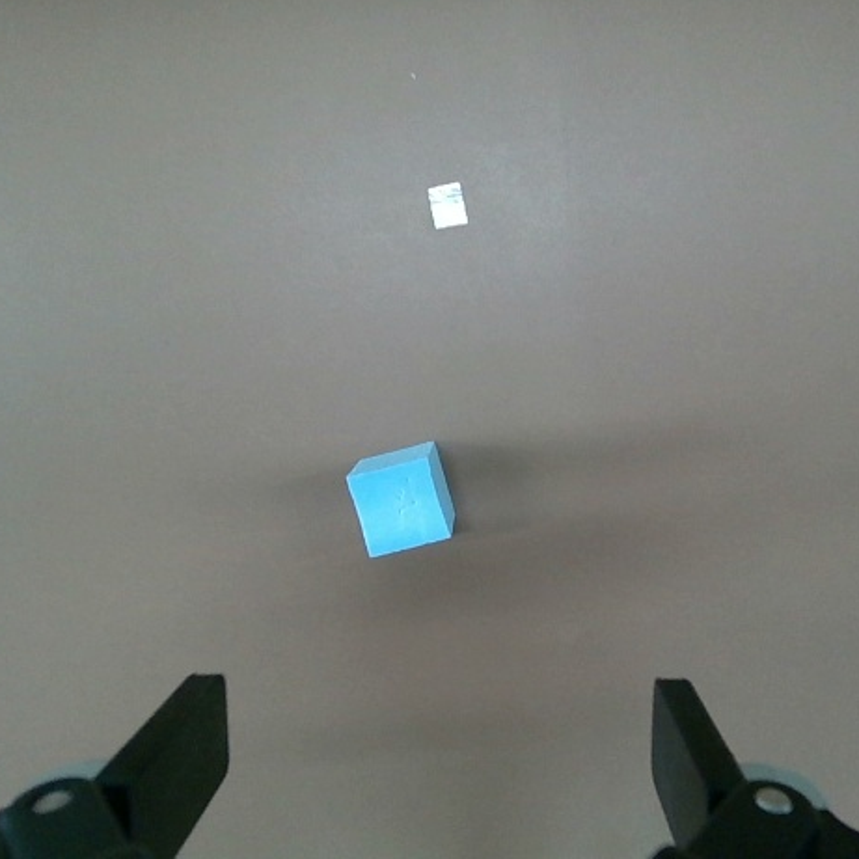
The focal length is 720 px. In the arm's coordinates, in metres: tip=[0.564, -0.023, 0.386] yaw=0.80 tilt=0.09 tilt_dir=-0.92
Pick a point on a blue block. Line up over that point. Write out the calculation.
Blue block: at (397, 487)
Spot straight below the gripper: (482, 406)
Error right in the picture ≈ -0.060 m
Error up in the picture ≈ -0.047 m
Picture right, in the arm's axes = (cos(yaw), sin(yaw)) = (cos(0.80), sin(0.80)) = (0.697, 0.717)
Picture up, in the arm's axes = (-sin(yaw), cos(yaw)) = (-0.717, 0.697)
Move = error right * picture right + error up * picture up = -0.060 * (0.697, 0.717) + (-0.047) * (-0.717, 0.697) = (-0.008, -0.076) m
Goal = tip + move = (0.564, -0.023) + (-0.008, -0.076) = (0.556, -0.099) m
Distance to move = sqrt((-0.008)^2 + (-0.076)^2) = 0.076 m
Lined up to begin with (within 0.02 m)? 0.076 >= 0.02, so no
